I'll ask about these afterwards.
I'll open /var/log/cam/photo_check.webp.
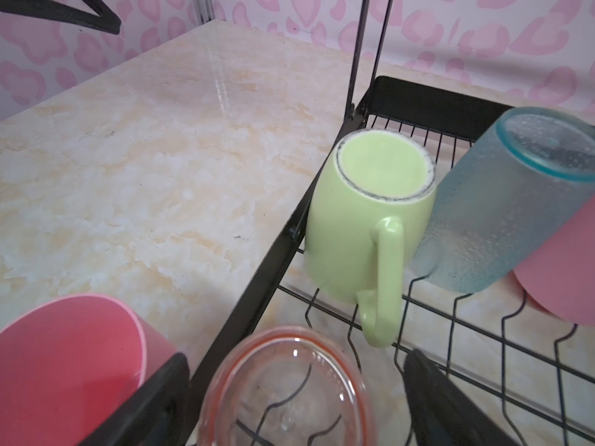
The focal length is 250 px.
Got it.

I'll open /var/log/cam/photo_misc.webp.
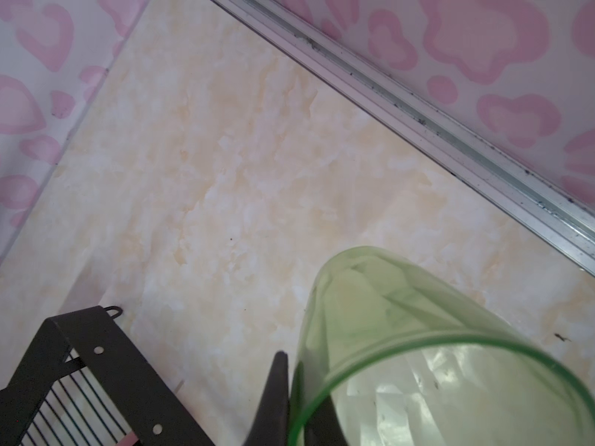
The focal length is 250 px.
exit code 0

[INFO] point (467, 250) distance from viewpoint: 21.4 cm
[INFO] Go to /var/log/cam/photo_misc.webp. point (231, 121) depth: 28.2 cm
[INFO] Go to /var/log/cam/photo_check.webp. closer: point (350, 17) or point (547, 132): point (547, 132)
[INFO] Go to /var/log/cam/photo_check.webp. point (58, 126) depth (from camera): 36.9 cm
